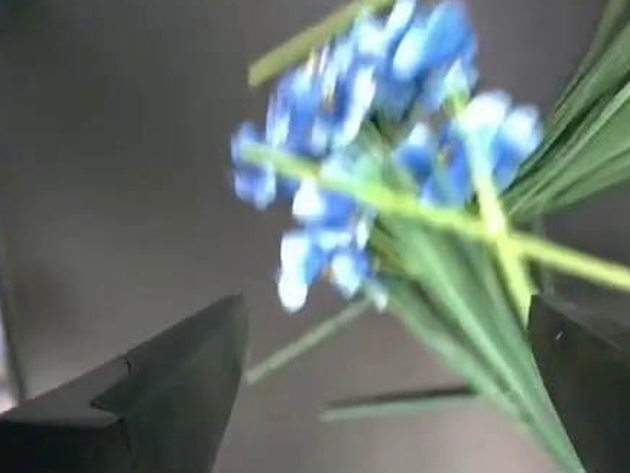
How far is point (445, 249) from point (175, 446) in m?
0.125

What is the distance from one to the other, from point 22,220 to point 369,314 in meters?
0.217

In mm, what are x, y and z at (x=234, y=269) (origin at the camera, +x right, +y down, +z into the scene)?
(-37, 16, 227)

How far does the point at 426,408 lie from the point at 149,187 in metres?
0.171

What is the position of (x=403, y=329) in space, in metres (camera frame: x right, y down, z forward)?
(0.038, 0.039, 0.195)

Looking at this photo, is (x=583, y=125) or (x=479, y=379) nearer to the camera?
(x=583, y=125)

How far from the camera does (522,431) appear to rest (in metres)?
0.177

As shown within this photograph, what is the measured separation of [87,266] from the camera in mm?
268

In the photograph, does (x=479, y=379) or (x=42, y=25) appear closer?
(x=479, y=379)

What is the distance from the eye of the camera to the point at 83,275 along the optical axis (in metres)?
0.270

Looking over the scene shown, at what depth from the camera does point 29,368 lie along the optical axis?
0.288 meters

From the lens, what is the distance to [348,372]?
20.4cm

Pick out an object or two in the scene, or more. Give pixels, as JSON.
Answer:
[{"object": "blue bloom", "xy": [373, 143]}]

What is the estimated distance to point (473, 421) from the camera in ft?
0.603

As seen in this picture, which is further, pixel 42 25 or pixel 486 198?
pixel 42 25

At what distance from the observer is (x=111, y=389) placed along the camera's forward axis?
2.60 inches

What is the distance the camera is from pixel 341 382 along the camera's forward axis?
20.5cm

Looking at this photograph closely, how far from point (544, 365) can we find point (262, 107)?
0.168 m
